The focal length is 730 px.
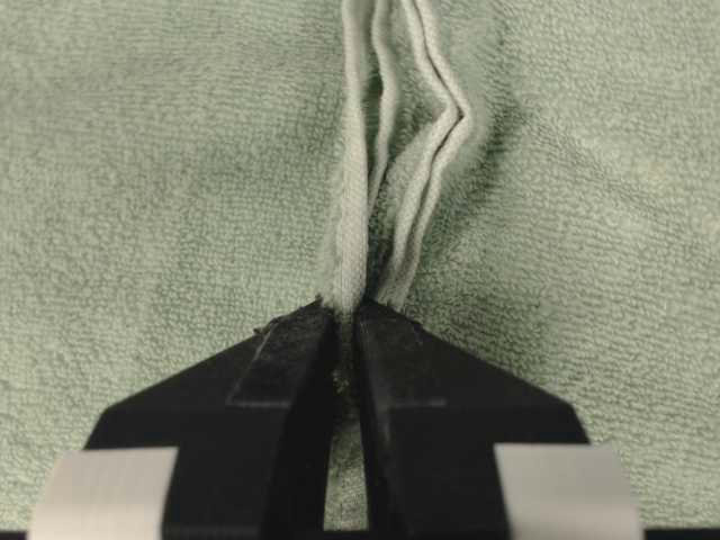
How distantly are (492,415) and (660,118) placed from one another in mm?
117

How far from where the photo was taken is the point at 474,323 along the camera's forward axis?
16.5 cm

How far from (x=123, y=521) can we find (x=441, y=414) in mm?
36

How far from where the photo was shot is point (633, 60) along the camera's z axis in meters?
0.17

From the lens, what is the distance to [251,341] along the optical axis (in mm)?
117

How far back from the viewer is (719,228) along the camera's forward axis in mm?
166

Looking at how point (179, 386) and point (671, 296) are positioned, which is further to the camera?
point (671, 296)

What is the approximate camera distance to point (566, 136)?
0.17 meters

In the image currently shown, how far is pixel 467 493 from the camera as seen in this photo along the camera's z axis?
0.251 feet

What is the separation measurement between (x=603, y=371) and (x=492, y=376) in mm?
76

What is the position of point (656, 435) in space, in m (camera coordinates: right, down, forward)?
(0.067, 0.035, 0.164)

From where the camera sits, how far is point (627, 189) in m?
0.17

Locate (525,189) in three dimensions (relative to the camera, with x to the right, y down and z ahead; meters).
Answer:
(0.039, -0.021, 0.169)

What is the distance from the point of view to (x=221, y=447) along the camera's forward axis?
79 millimetres

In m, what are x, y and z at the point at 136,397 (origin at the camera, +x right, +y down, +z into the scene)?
(-0.027, 0.014, 0.089)

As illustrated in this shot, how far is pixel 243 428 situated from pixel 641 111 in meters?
0.13

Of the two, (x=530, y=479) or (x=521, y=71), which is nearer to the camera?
(x=530, y=479)

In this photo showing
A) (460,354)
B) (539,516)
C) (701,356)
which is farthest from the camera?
(701,356)

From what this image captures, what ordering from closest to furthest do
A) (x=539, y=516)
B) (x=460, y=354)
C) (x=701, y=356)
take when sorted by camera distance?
(x=539, y=516) → (x=460, y=354) → (x=701, y=356)

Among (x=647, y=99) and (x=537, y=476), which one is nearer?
(x=537, y=476)

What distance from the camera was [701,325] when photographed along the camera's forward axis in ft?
0.54

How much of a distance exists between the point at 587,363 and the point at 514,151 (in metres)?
0.05

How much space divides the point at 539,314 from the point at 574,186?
3.1 centimetres
